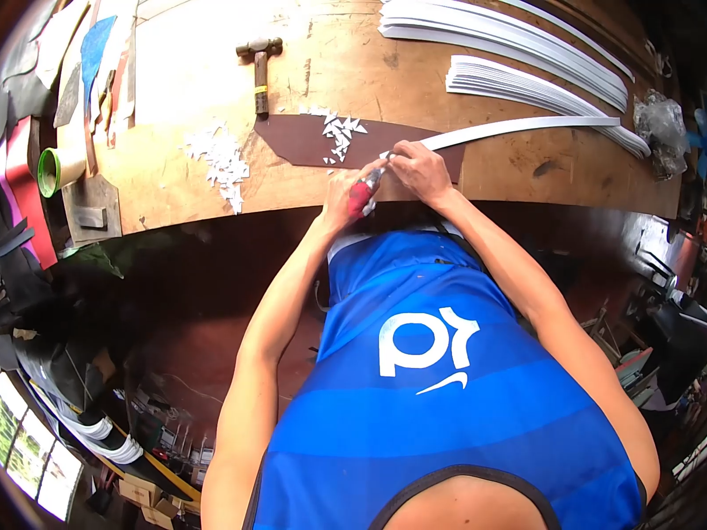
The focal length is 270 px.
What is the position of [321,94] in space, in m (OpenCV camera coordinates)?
(-0.063, -0.315, 0.431)

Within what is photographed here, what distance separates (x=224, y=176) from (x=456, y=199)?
17.21 inches

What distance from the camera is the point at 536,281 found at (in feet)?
0.97

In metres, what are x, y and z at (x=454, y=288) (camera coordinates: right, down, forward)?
(0.125, 0.029, 0.320)

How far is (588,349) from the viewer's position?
0.20 meters

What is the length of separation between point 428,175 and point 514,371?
12.60 inches

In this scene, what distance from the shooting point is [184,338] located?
5.391ft

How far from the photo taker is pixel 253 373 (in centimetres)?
28.8

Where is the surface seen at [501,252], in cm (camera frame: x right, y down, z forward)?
(20.4, -1.8, 33.8)

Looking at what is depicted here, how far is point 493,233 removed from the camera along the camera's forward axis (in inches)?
14.03

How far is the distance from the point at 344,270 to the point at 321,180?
17.5 cm

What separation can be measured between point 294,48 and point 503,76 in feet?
1.39

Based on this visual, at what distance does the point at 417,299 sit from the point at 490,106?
43.7cm

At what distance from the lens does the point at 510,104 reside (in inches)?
16.94

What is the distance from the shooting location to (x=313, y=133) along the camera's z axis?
45.9 centimetres

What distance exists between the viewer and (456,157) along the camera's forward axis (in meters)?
0.49

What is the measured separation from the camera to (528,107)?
0.43 meters

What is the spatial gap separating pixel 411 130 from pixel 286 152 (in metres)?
0.24
